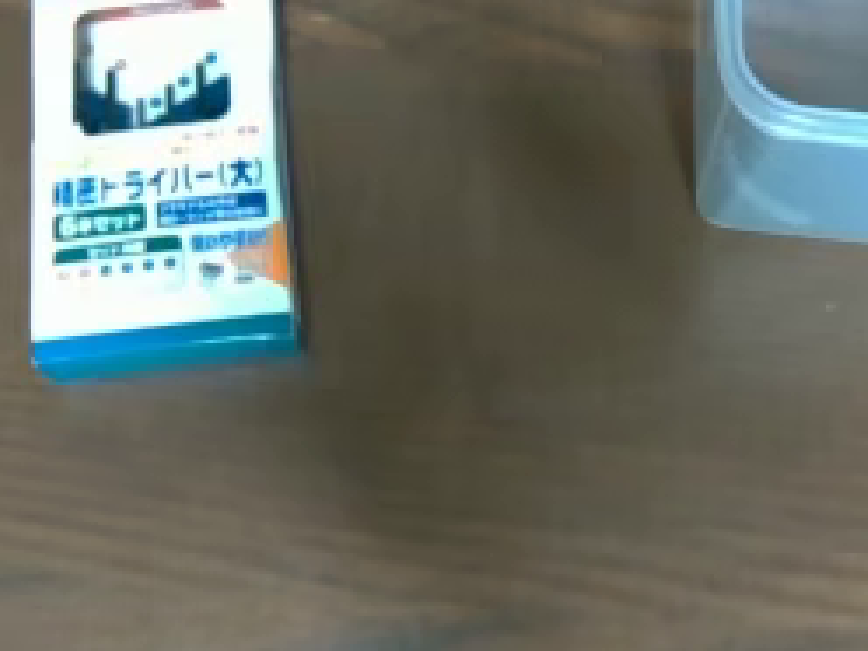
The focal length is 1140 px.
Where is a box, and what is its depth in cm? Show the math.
Pixel: (159, 134)
Edge pixels: (33, 172), (285, 154)
Size in the image = √((285 − 33)² + (172 − 154)²) = 253 px
True size ≈ 7.7 cm
Distance = focal length × true size ÷ size in the image = 1140 × 7.7 ÷ 253 = 34.7 cm
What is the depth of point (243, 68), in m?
0.358
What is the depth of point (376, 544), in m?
0.331
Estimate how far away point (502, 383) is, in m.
0.348
